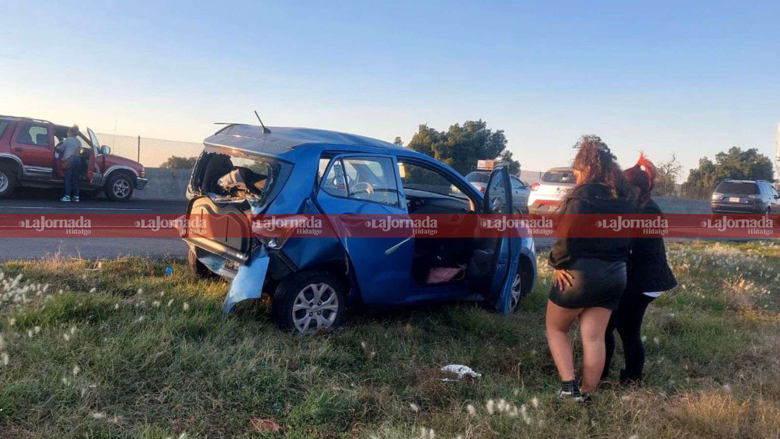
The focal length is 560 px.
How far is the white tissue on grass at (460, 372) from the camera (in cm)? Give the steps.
Endpoints: (442, 378), (481, 376)
True size: about 26.7 cm
Size in the image = sqrt((481 - 442)^2 + (378 - 376)^2) = 39 px
Depth = focal length * true size / size in the image = 560 * 26.7 / 39 = 383.4 cm
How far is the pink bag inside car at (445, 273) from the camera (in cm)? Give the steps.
Endpoints: (427, 276), (462, 272)
True size: about 34.3 cm
Size in the image = sqrt((462 - 427)^2 + (276 - 272)^2) = 35 px
Depth = focal length * true size / size in the image = 560 * 34.3 / 35 = 548.8 cm
